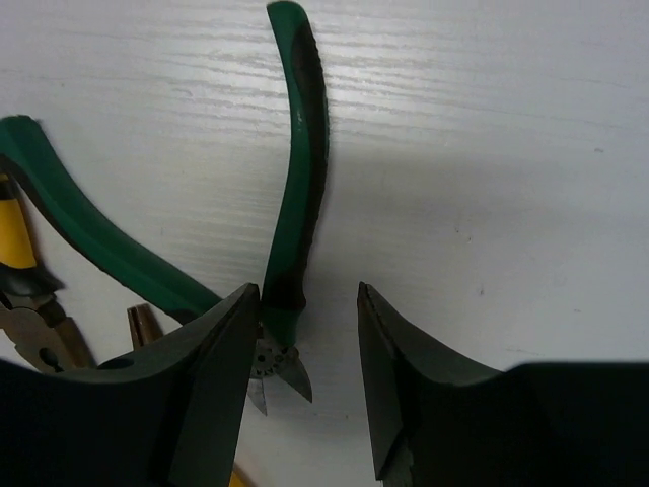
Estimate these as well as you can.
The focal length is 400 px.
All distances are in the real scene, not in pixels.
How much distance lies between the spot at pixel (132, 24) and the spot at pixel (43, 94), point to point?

0.04 m

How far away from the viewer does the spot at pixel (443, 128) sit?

0.15 m

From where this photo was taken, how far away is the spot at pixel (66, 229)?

0.15 m

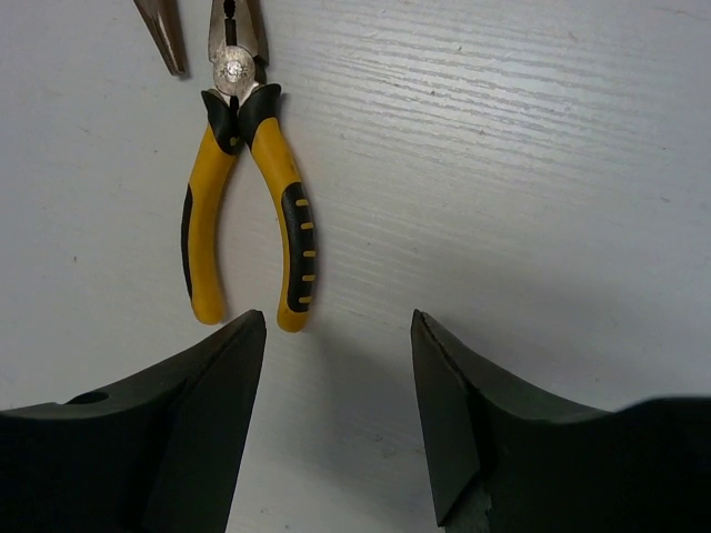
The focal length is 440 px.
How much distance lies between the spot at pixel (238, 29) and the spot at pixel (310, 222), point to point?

0.08 m

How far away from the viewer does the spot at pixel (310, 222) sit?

0.17 m

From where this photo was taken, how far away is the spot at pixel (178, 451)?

0.08 m

